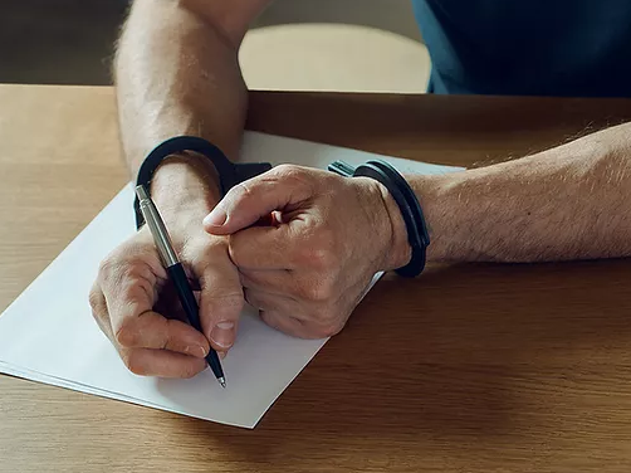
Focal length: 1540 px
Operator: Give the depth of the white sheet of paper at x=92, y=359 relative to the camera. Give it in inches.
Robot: Roughly 37.7 inches.
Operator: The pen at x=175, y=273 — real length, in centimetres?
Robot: Roughly 13.6 centimetres at its longest.
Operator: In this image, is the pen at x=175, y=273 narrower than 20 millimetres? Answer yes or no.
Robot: Yes
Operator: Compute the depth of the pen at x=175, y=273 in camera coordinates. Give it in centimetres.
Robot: About 94.9 centimetres from the camera.
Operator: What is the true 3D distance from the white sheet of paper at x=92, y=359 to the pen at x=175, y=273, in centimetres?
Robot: Just about 7.5 centimetres.
